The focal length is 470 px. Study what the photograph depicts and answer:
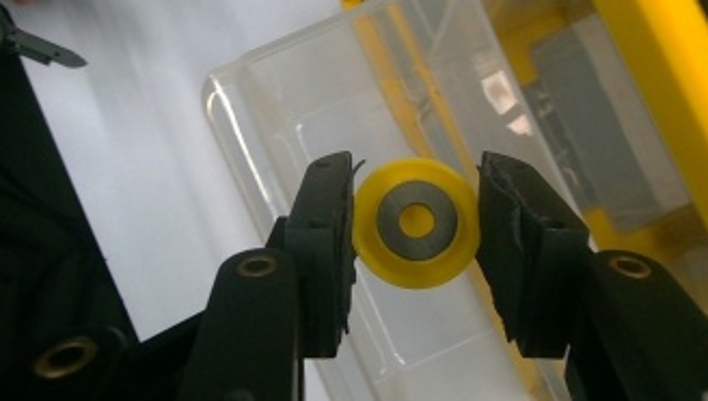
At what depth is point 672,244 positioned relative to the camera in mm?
199

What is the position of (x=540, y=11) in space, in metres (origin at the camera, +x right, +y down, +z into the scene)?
(0.080, -0.081, 0.193)

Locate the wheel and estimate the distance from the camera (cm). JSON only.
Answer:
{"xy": [415, 220], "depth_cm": 9.1}

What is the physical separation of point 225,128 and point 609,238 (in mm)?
169

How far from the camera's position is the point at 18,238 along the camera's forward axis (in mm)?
448

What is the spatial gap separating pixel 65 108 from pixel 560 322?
447 mm

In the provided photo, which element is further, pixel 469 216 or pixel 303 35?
pixel 303 35

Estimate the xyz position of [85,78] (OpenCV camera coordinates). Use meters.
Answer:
(-0.230, -0.105, 0.410)

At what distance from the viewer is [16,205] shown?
1.473ft

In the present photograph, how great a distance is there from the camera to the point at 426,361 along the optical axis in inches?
16.10

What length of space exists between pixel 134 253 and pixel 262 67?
32.7cm

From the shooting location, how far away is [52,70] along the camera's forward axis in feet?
1.347

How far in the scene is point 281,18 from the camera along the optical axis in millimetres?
415

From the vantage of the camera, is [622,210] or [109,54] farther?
[109,54]

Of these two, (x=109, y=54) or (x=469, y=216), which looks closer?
(x=469, y=216)

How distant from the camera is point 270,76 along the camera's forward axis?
0.141 m

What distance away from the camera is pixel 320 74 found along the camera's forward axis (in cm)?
16.0

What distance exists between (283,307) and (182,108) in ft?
1.271
